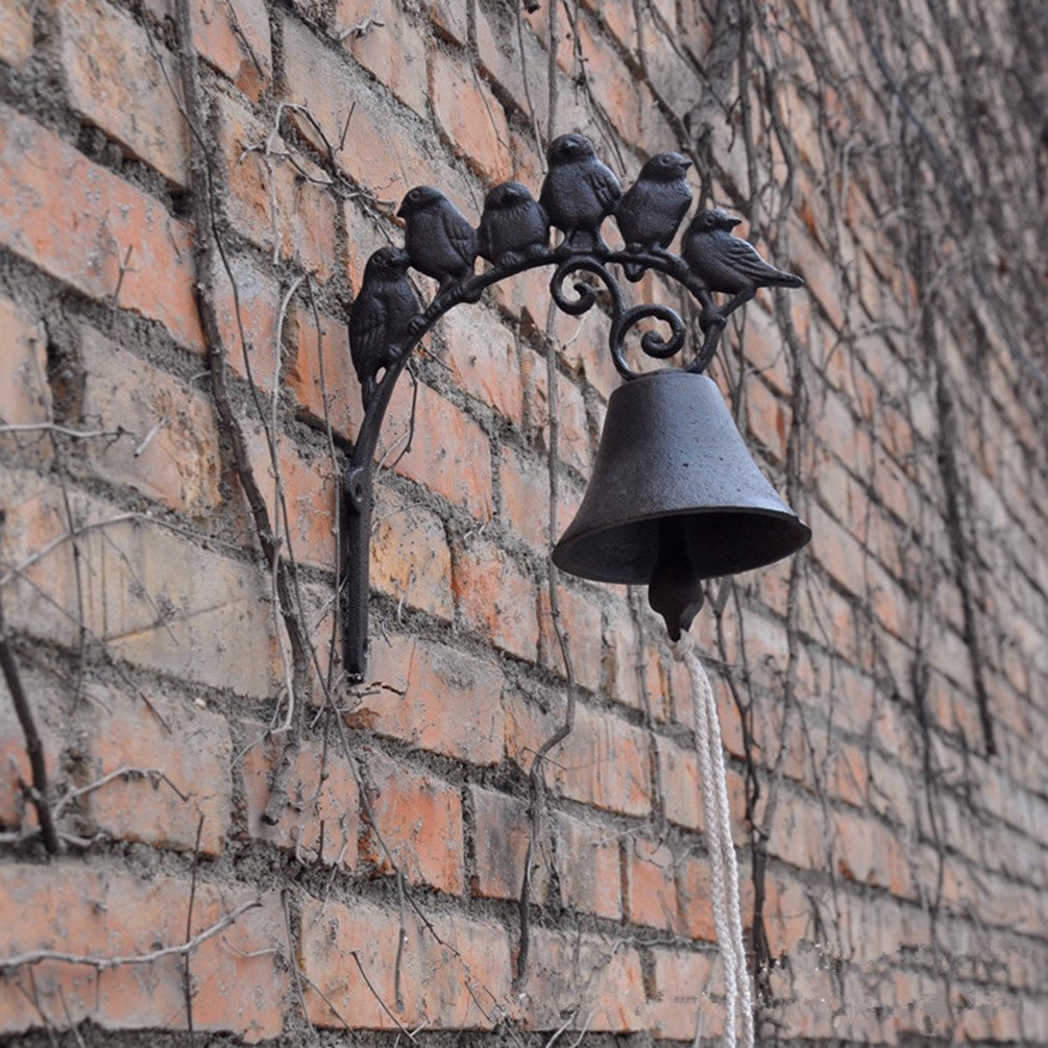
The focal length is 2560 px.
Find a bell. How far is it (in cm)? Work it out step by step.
Pixel: (674, 498)
Opposite edges: (667, 371), (678, 639)
Size in pixels = √((678 - 667)² + (639 - 371)²) = 268 px
Real size ≈ 12.4 cm
Depth = focal length · real size / size in pixels = 2560 · 12.4 / 268 = 118.4 cm
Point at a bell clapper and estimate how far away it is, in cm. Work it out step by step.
Pixel: (675, 578)
Opposite edges: (672, 516), (677, 640)
Size in pixels = √((677 - 672)² + (640 - 516)²) = 124 px
Real size ≈ 5.8 cm
Depth = focal length · real size / size in pixels = 2560 · 5.8 / 124 = 119.7 cm
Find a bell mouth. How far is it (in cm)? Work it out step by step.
Pixel: (703, 538)
Opposite edges: (553, 557), (810, 532)
Size in pixels = √((810 - 553)² + (557 - 532)²) = 258 px
Real size ≈ 12.6 cm
Depth = focal length · real size / size in pixels = 2560 · 12.6 / 258 = 125.0 cm
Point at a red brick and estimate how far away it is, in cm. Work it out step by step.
Pixel: (422, 968)
Opposite edges: (300, 957), (508, 982)
Size in pixels = √((508 - 300)² + (982 - 957)²) = 209 px
Real size ≈ 9.6 cm
Depth = focal length · real size / size in pixels = 2560 · 9.6 / 209 = 117.6 cm
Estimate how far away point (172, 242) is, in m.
1.094
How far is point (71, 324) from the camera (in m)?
1.030
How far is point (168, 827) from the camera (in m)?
1.034
